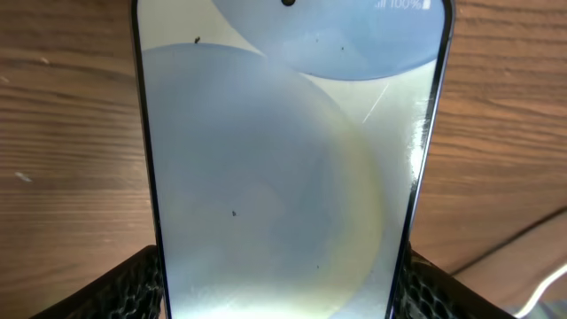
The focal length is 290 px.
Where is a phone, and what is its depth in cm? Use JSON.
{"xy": [290, 84], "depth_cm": 6.9}
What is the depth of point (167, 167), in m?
0.077
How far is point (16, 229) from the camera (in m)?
0.179
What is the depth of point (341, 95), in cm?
7.0
